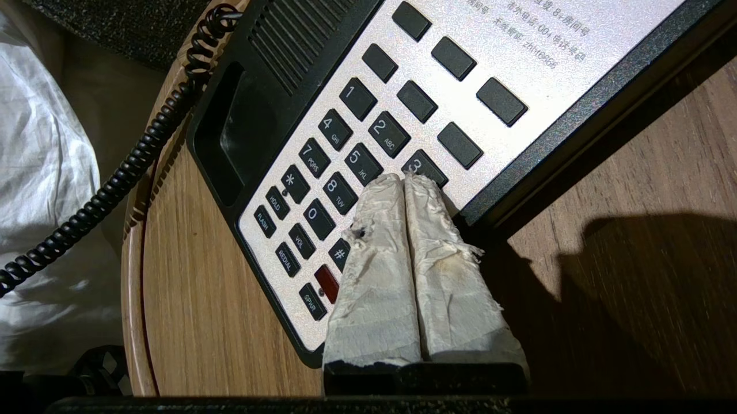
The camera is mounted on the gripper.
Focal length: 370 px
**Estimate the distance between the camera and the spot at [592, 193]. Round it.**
14 cm

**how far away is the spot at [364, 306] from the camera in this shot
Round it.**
8 cm

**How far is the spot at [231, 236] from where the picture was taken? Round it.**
24 cm

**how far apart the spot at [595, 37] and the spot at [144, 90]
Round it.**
49 cm

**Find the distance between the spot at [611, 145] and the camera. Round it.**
13 cm

